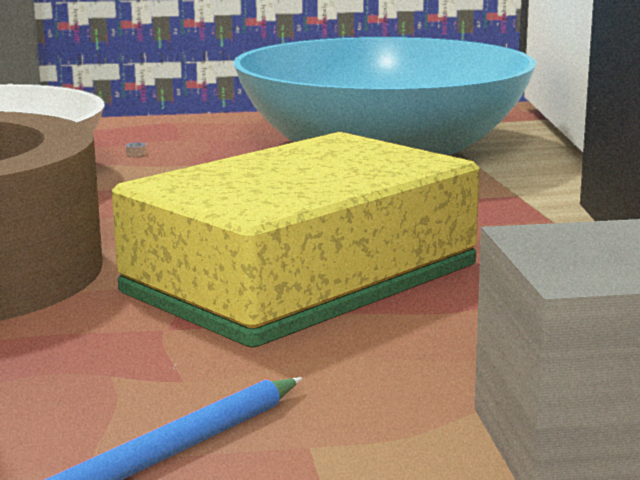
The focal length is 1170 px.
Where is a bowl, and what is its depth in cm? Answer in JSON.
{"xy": [387, 108], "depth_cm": 51.2}
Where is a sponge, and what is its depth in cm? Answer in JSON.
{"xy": [293, 233], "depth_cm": 35.7}
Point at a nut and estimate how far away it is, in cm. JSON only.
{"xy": [136, 149], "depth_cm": 58.1}
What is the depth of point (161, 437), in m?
0.29
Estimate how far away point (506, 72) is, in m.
0.60
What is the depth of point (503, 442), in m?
0.29
